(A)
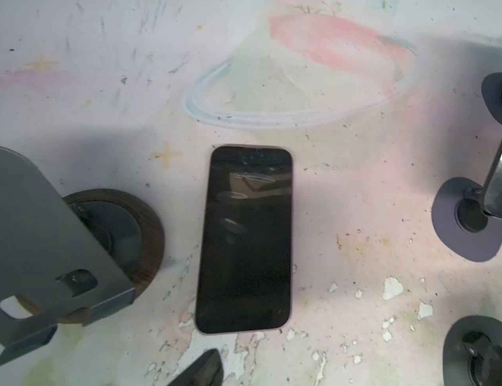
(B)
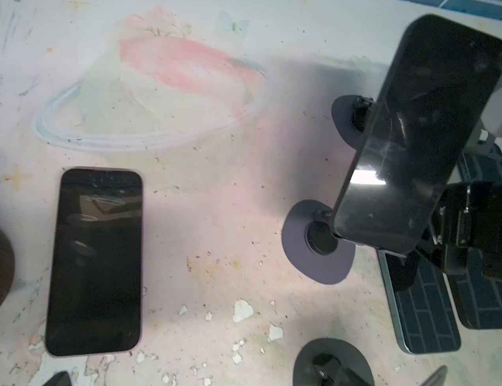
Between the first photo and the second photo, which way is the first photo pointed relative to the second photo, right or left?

left

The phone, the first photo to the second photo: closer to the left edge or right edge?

left edge

